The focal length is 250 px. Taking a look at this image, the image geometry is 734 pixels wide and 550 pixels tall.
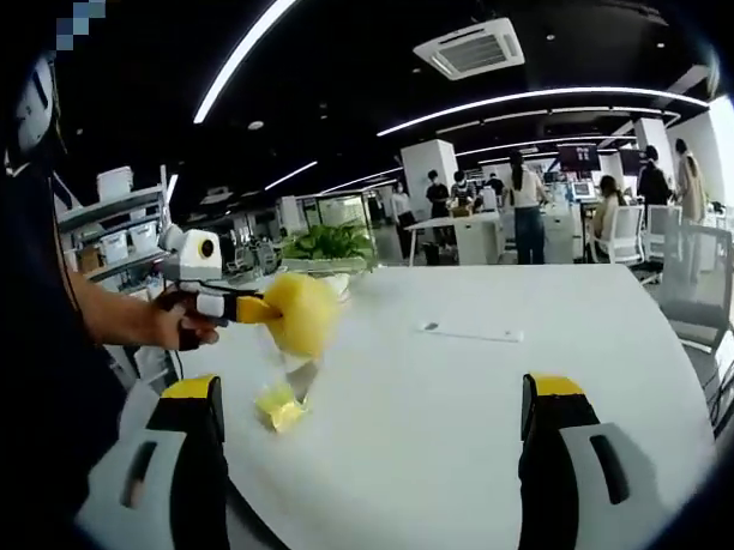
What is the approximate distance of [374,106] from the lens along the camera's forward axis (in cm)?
304.0

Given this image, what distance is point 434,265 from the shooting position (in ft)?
14.12

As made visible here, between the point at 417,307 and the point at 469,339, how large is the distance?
0.28 m

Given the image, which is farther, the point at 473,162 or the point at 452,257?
the point at 473,162

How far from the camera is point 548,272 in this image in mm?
823

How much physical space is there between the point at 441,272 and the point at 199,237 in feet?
3.49

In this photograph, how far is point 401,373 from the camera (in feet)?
1.66

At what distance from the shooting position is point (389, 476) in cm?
26.5

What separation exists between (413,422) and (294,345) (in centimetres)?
26.2

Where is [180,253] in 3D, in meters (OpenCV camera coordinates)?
(-0.226, -0.025, 0.245)

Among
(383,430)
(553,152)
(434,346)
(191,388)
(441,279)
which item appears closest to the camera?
(191,388)

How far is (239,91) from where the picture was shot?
6.453 feet

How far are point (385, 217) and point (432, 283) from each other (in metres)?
4.82

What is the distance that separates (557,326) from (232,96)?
3.27 m

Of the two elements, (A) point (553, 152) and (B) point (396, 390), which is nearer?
(B) point (396, 390)

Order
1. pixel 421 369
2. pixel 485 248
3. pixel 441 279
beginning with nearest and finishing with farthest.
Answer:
pixel 421 369 → pixel 441 279 → pixel 485 248

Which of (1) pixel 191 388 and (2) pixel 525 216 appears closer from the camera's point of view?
(1) pixel 191 388

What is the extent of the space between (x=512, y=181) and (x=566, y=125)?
143.99 inches

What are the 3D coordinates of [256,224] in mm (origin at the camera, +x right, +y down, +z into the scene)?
(-2539, -1141, 5320)

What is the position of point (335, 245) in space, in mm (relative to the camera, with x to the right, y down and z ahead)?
(-116, -110, 918)

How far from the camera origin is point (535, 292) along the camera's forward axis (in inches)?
27.39

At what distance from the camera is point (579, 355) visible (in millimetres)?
362

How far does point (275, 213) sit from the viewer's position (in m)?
5.53
